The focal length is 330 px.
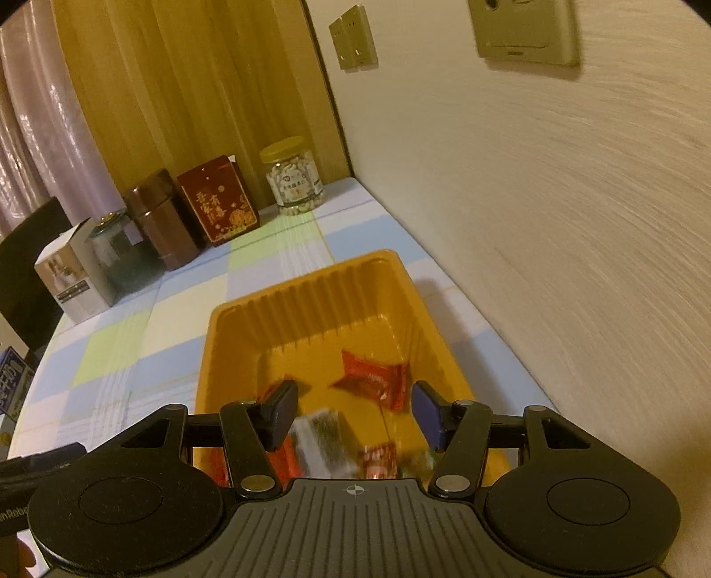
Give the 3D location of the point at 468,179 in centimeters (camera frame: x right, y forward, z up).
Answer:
(10.1, 26.4, 11.2)

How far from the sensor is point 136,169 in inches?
21.91

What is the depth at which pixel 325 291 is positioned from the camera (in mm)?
354

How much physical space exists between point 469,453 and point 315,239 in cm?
50.6

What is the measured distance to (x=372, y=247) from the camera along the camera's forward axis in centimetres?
48.2

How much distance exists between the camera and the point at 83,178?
1.800ft

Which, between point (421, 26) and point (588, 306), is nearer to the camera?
point (588, 306)

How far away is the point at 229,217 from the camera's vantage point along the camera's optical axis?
0.601 m

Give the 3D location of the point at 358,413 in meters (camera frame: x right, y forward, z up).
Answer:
(0.005, 0.291, -0.095)

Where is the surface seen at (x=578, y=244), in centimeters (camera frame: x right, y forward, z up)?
(13.5, 16.4, 3.8)

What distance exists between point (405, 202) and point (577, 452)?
44.0 centimetres

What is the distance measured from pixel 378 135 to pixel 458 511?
19.46 inches

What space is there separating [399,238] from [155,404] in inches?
16.15

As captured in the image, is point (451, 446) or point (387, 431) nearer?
point (451, 446)

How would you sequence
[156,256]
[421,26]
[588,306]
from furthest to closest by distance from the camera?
1. [156,256]
2. [421,26]
3. [588,306]

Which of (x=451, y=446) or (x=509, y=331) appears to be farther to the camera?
(x=509, y=331)

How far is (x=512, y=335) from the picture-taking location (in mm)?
287

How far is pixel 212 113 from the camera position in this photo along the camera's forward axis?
0.546m

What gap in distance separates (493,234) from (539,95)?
13.5cm

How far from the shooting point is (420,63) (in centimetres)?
23.9

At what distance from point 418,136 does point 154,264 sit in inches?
23.07

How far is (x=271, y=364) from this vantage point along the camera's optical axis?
358mm

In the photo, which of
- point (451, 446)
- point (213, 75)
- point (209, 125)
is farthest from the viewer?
point (209, 125)
